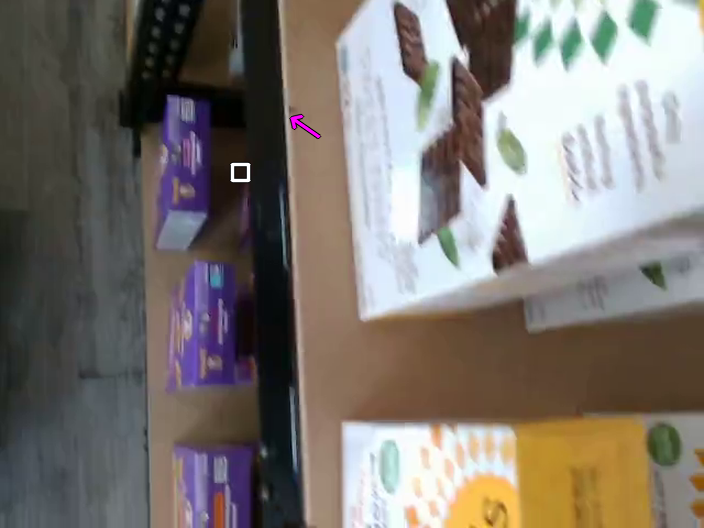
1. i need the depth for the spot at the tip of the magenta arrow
318 mm
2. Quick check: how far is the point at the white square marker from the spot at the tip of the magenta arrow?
709 mm
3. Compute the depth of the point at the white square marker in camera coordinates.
1006 mm
